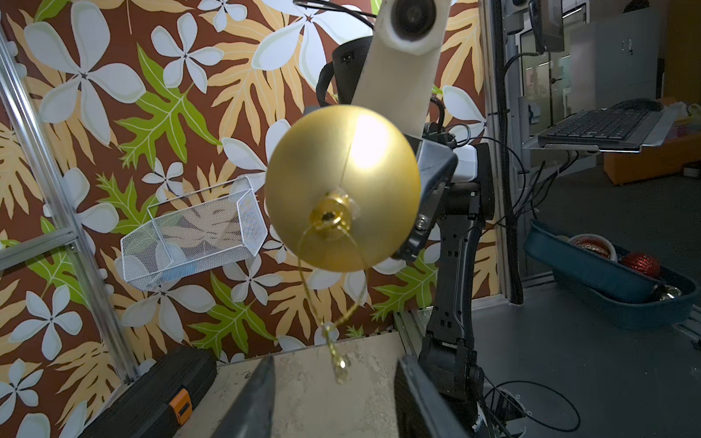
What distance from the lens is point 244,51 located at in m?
0.602

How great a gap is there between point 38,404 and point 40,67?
65.9cm

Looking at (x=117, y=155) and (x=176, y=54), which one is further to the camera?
(x=117, y=155)

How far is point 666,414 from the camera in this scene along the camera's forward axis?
0.467 m

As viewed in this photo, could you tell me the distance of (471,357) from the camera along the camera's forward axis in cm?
45.2

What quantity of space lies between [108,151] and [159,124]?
0.139m

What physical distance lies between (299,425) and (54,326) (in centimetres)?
57.5

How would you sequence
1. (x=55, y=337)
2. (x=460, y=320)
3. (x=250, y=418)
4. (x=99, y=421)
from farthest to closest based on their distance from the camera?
1. (x=55, y=337)
2. (x=99, y=421)
3. (x=460, y=320)
4. (x=250, y=418)

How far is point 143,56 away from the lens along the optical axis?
59.6 centimetres

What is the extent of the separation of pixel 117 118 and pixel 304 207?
768mm

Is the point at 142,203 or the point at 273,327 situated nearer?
the point at 142,203

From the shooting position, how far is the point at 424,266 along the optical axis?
0.768 m

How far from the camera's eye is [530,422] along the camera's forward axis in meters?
0.489

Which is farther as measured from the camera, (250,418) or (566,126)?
(566,126)

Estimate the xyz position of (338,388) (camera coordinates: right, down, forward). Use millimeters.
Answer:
(-26, 324, 617)

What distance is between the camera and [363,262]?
0.097 metres

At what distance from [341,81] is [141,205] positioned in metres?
0.662

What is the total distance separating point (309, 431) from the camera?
538 mm

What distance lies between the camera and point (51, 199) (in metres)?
0.644

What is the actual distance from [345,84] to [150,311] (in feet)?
2.648

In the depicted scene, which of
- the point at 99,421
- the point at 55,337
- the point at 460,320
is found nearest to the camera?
the point at 460,320

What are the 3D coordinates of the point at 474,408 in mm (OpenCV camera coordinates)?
(188, 270, 470)

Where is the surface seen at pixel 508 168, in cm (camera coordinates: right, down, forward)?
(34.6, -10.5, 66.1)
